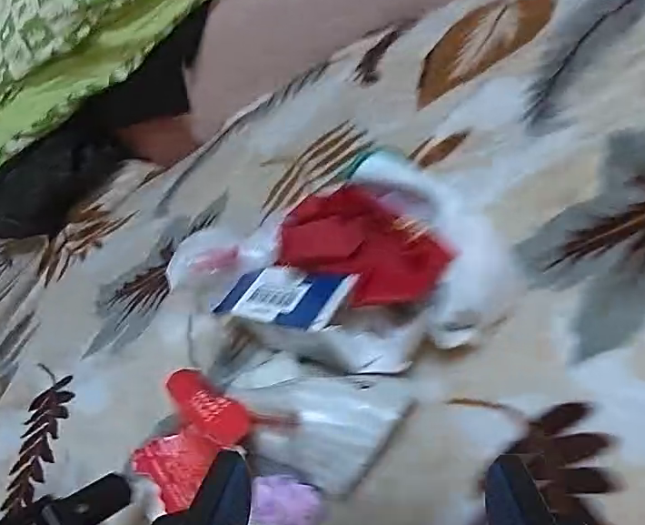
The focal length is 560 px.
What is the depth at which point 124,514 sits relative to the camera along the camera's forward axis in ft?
0.983

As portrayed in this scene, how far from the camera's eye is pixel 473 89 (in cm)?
38.8

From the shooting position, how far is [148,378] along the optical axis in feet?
1.212

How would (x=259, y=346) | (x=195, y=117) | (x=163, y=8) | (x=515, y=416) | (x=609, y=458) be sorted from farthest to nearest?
(x=195, y=117)
(x=163, y=8)
(x=259, y=346)
(x=515, y=416)
(x=609, y=458)

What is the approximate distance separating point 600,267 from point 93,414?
35.1 centimetres

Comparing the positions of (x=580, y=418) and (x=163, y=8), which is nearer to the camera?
(x=580, y=418)

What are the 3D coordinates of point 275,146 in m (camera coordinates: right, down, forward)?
(-0.042, -0.104, 0.490)

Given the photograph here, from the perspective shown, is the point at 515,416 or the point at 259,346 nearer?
the point at 515,416

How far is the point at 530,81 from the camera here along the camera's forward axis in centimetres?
35.8

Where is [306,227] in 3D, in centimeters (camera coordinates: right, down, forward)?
(-0.8, -1.7, 26.8)

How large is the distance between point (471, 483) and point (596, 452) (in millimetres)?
53

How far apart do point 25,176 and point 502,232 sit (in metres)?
0.535

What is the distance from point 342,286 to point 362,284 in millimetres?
11

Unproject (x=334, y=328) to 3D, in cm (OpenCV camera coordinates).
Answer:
(0.5, 2.9, 24.7)

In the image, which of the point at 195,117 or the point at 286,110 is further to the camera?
the point at 195,117

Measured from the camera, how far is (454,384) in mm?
246

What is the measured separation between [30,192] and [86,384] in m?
0.284

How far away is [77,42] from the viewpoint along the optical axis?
1.796 ft

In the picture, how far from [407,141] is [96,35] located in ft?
1.296

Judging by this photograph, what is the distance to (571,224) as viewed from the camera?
0.880ft

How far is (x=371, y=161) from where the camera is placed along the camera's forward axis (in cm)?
25.6

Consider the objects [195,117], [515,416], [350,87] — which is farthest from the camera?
[195,117]

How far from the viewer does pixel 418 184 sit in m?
0.245
